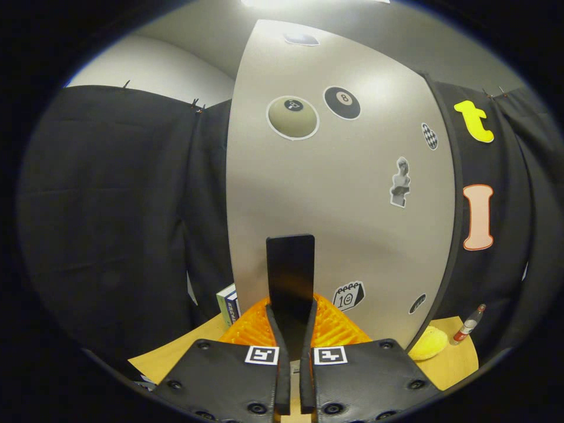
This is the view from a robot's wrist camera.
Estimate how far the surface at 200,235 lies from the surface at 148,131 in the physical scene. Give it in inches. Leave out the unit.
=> 29.6
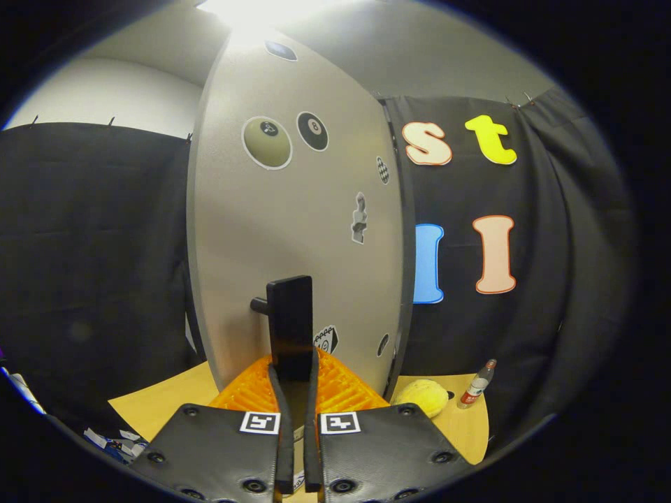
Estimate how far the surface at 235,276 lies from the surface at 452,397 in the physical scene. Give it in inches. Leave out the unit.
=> 29.5
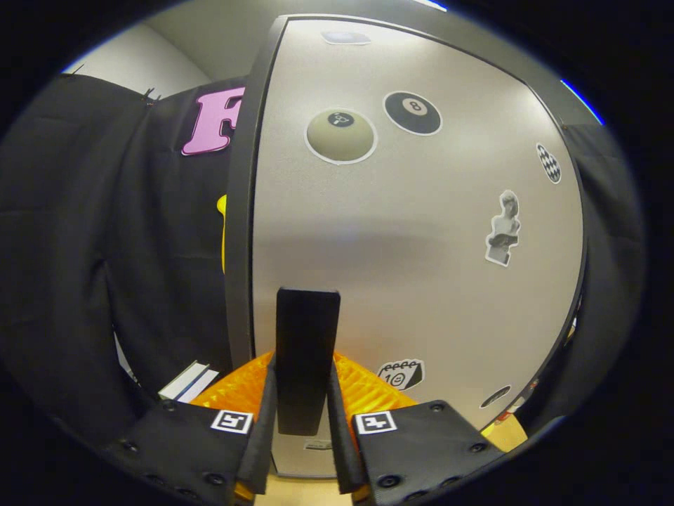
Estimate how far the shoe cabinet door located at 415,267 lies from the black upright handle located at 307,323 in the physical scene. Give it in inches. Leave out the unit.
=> 3.1
